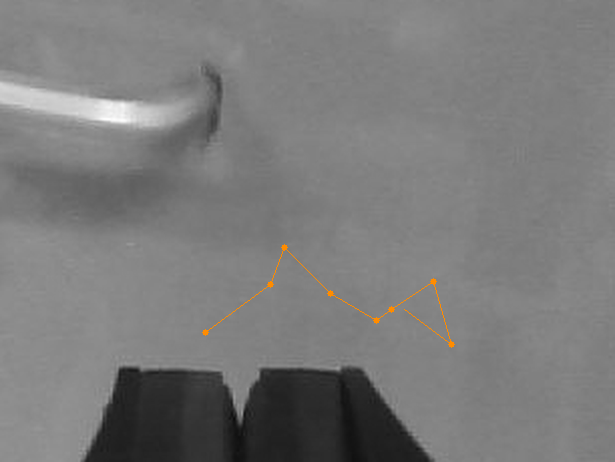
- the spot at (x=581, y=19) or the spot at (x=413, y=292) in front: the spot at (x=581, y=19)
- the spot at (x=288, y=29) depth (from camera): 34.8 cm
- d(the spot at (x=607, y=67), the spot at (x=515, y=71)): 2.9 cm
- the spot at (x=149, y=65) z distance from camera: 36.3 cm
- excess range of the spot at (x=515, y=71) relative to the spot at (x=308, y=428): 23.8 cm
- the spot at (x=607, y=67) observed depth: 33.6 cm
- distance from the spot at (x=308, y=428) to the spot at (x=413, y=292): 28.4 cm
